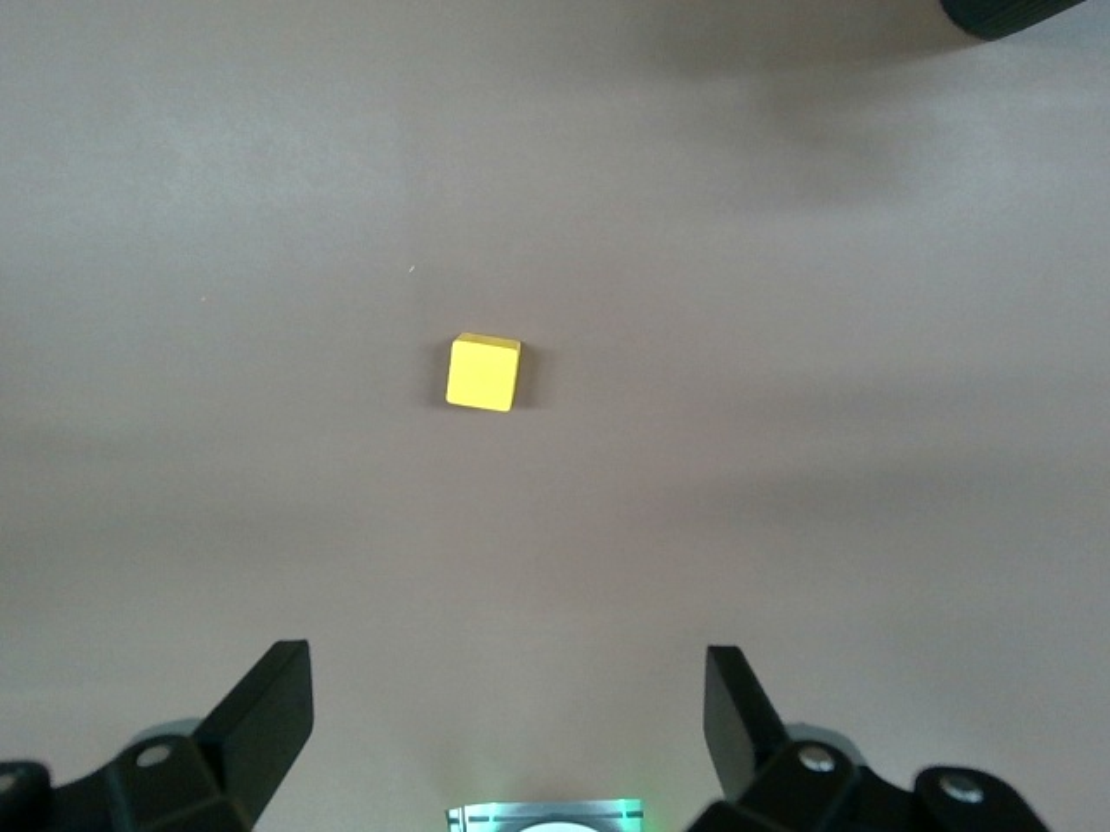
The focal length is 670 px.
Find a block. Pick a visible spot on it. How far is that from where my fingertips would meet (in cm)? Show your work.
Where the fingertips would meet: at (515, 662), depth ≈ 16.4 cm
Block: at (483, 359), depth ≈ 50.5 cm
Forward = object depth - fingertip depth = 50.5 - 16.4 = 34.1 cm
Right of the fingertips ≈ -4.6 cm
Down from the fingertips ≈ -10.4 cm
Straight-line distance = √(forward² + right² + down²) = √(34.1² + (-4.6)² + (-10.4)²) = 35.9 cm
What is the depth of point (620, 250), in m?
0.535
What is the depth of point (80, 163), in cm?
51.7
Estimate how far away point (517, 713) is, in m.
0.642
